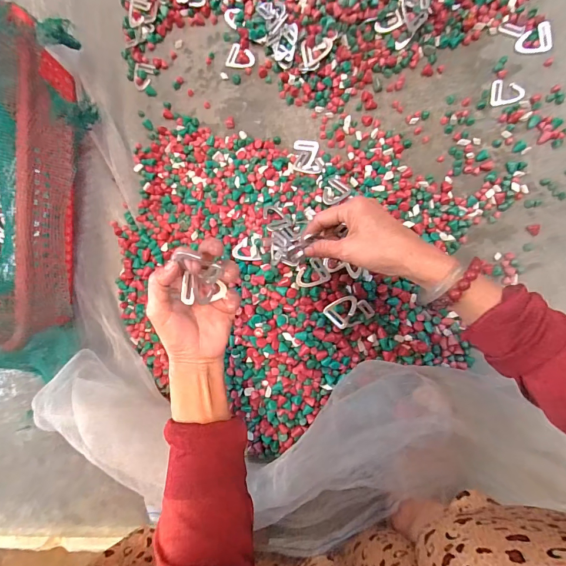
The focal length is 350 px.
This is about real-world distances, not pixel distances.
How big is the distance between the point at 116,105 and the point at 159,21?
0.15m

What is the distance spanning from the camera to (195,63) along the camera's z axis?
0.56m

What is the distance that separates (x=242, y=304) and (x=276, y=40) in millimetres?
394

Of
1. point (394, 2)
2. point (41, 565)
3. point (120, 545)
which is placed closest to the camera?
point (120, 545)

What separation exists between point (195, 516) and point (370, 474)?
0.604 feet

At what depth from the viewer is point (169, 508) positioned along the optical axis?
1.016ft

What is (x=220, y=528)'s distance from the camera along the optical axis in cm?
30.4

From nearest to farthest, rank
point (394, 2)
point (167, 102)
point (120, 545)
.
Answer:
point (120, 545)
point (394, 2)
point (167, 102)

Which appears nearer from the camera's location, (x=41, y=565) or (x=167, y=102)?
(x=167, y=102)

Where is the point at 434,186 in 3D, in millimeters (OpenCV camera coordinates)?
(221, -140, 505)

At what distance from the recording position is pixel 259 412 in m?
0.51

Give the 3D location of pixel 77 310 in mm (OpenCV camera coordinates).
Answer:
(-343, 46, 580)

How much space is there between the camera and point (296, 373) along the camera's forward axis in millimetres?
490

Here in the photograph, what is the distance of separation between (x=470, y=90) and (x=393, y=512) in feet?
1.91

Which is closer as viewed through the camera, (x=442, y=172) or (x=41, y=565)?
(x=442, y=172)

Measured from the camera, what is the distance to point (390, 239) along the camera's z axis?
30.7 centimetres

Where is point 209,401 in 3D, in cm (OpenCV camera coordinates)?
(-7.3, 11.7, 34.1)

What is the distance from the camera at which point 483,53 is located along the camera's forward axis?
500 millimetres

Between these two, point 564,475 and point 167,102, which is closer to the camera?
point 564,475

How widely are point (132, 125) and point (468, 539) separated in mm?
653

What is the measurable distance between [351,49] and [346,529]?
0.65 m

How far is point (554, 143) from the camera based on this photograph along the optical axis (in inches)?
19.19

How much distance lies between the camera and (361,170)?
0.51 m
